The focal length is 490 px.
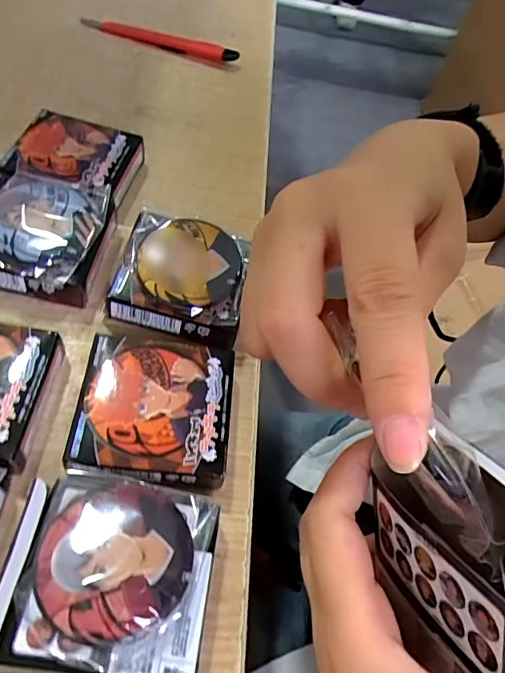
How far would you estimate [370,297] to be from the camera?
12.0 cm

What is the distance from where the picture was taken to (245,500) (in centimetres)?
23.1

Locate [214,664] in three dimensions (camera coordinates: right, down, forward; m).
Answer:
(-0.015, 0.131, 0.194)

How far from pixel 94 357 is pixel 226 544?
10.7cm

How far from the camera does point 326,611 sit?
146mm

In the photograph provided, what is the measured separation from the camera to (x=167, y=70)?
0.426m

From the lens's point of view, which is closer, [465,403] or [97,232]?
[97,232]

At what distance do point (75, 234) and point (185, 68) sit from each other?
0.841 feet

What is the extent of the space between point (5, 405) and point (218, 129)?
0.276 m

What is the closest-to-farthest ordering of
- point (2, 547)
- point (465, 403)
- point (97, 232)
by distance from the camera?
point (2, 547) < point (97, 232) < point (465, 403)

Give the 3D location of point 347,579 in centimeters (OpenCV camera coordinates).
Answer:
(2.9, 7.5, 14.9)

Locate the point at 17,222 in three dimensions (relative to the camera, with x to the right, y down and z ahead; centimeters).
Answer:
(-12.4, -6.0, 25.6)

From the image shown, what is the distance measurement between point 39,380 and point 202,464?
0.279 feet

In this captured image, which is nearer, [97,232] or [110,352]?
[110,352]

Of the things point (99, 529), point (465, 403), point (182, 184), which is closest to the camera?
point (99, 529)

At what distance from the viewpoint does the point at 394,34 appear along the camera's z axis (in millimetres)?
1832

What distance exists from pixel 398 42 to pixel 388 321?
7.146 feet

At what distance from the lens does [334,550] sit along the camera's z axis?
155 millimetres

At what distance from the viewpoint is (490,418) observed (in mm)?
276

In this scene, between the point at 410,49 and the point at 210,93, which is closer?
the point at 210,93

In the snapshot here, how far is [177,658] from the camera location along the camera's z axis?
0.575 feet

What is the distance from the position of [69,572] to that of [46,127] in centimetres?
27.5

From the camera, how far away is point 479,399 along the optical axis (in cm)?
29.0
